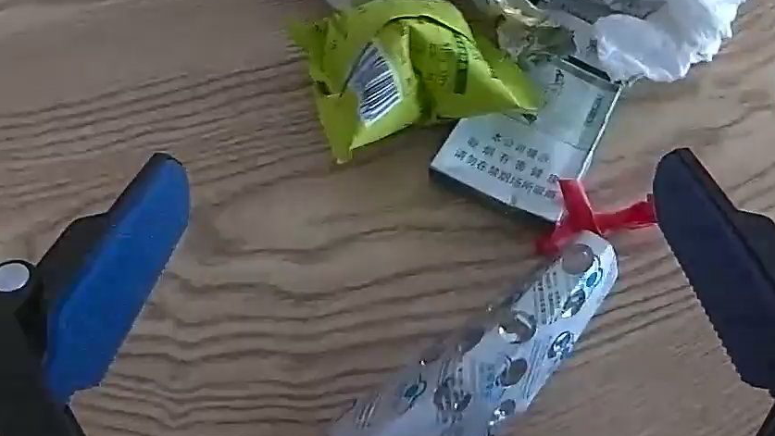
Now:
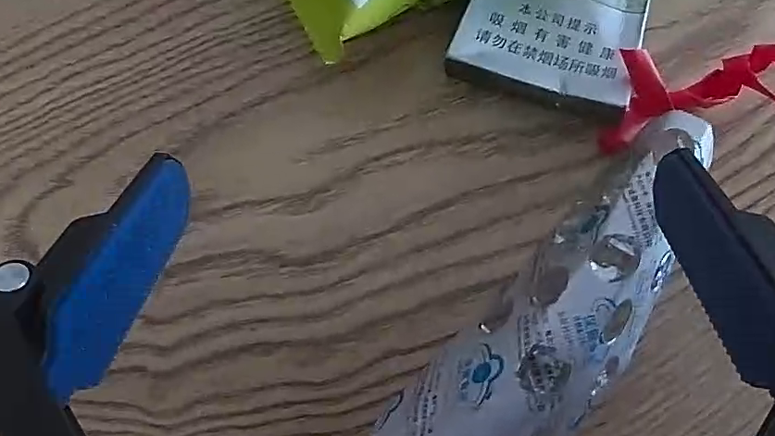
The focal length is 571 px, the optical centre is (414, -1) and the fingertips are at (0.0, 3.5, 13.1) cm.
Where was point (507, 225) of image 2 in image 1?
[455, 294]
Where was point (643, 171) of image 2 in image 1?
[551, 271]
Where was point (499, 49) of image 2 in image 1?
[470, 165]
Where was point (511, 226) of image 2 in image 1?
[458, 295]
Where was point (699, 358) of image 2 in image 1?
[589, 416]
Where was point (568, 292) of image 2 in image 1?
[479, 345]
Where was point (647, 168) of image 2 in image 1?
[555, 269]
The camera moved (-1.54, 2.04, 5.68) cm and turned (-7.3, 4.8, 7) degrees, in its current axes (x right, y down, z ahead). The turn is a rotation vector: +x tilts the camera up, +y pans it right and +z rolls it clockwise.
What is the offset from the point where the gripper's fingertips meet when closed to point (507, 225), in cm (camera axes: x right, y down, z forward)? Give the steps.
Same point in image 1: (455, 294)
Lens distortion: large, but it has little effect on this depth
With the camera's turn undone = (455, 294) rotated by (7.3, -4.8, -7) degrees = (436, 202)
Parallax in x = 436 - 507 = -71 px
Pixels from centre = 436 - 414 = 22 px
Depth = (focal length * move right - pixels from centre * move ahead) / parallax = (571 * (-1.54) - 22 * 5.68) / (-71) = (-879.34 - 124.96) / (-71) = -1004.3 / (-71) = 14.1 cm
Right of the camera: about 2.5 cm
Down from the camera: about 6.0 cm
From the fingertips = (right, down, depth) - fingertips = (2.5, 6.0, 14.1) - (0.0, 3.5, 13.1) = (2.5, 2.5, 1.0) cm
Would the fingertips close on that exact spot? no
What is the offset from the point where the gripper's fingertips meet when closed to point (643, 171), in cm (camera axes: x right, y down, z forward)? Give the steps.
Same point in image 1: (551, 271)
Lens distortion: large, but it has little effect on this depth
With the camera's turn undone = (551, 271) rotated by (7.3, -4.8, -7) degrees = (522, 168)
Parallax in x = 522 - 643 = -121 px
Pixels from centre = 522 - 414 = 108 px
Depth = (focal length * move right - pixels from centre * move ahead) / parallax = (571 * (-1.54) - 108 * 5.68) / (-121) = (-879.34 - 613.44) / (-121) = -1492.78 / (-121) = 12.3 cm
Right of the camera: about 5.4 cm
Down from the camera: about 4.1 cm
From the fingertips = (right, down, depth) - fingertips = (5.4, 4.1, 12.3) - (0.0, 3.5, 13.1) = (5.4, 0.6, -0.8) cm
Would the fingertips close on that exact spot? no
